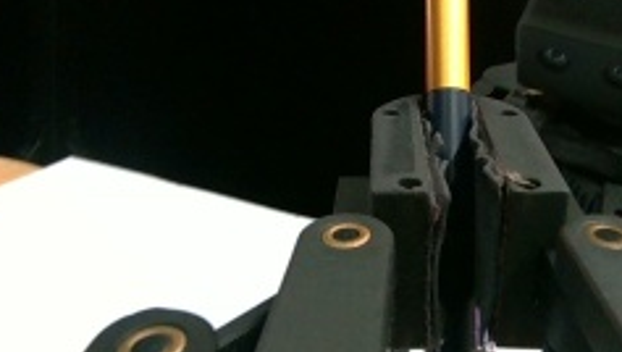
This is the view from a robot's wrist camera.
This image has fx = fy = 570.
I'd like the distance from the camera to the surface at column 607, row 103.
16.1 cm
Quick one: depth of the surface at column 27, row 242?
47.5 cm
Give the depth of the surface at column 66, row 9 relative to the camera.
136.5 cm
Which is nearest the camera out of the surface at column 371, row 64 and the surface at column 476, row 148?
the surface at column 476, row 148
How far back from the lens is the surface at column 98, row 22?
140.8 cm
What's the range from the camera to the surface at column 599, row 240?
6.8 cm
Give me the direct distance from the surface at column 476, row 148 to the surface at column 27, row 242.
45.6 cm
